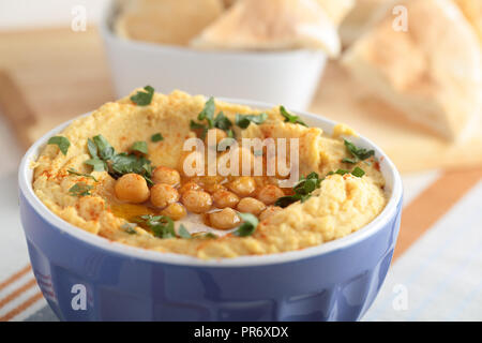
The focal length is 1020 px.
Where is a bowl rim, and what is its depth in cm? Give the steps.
Pixel: (217, 262)
Opposite edges: (34, 207), (397, 210)
Apparent size = √((397 − 34)² + (210 − 207)²) = 363 px
Real size ≈ 11.7 cm
Depth = focal length × real size / apparent size = 1020 × 11.7 / 363 = 32.9 cm
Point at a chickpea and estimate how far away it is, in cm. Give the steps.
Pixel: (132, 189)
Opposite edges: (115, 184), (149, 193)
Apparent size = √((149 − 115)² + (193 − 184)²) = 35 px
Real size ≈ 1.2 cm
Depth = focal length × real size / apparent size = 1020 × 1.2 / 35 = 35.0 cm
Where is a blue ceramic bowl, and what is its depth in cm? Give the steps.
Pixel: (199, 280)
Opposite edges: (32, 267), (389, 264)
Apparent size = √((389 − 32)² + (267 − 264)²) = 357 px
Real size ≈ 11.3 cm
Depth = focal length × real size / apparent size = 1020 × 11.3 / 357 = 32.3 cm
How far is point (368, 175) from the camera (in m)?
0.37
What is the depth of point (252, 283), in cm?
31.7
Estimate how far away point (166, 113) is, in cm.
39.4
